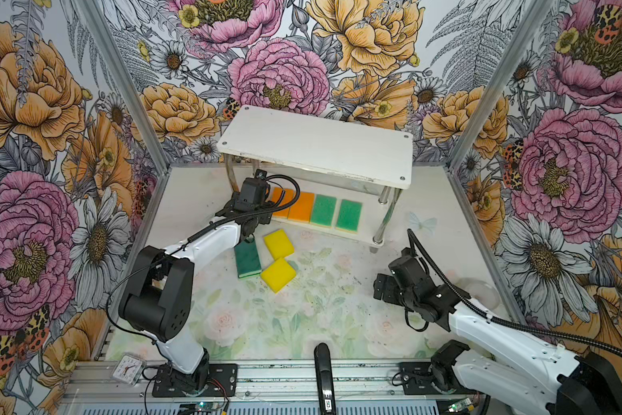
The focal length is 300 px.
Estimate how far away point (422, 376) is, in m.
0.751
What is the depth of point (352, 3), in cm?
84.4
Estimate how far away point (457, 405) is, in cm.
72.3
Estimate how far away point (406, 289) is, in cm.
67.8
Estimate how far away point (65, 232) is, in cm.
74.6
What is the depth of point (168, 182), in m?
1.198
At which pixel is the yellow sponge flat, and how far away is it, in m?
(279, 272), 0.934 m
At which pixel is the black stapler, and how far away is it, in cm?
(323, 360), 74.9 cm
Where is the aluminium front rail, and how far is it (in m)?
(368, 392), 0.738 m
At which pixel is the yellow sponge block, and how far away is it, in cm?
(279, 245), 99.2 cm
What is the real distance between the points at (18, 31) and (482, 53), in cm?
119.9
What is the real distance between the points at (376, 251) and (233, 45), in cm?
78.3
